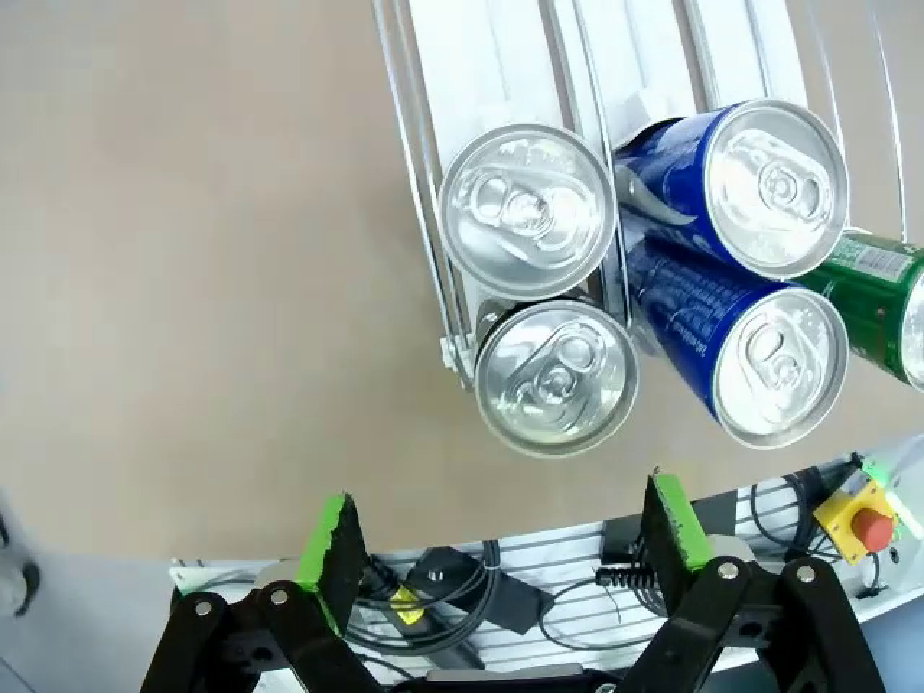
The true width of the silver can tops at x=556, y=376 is 5 cm.
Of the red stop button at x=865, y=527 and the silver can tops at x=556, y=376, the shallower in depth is the silver can tops.
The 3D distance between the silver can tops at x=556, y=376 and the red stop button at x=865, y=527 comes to 46 cm.
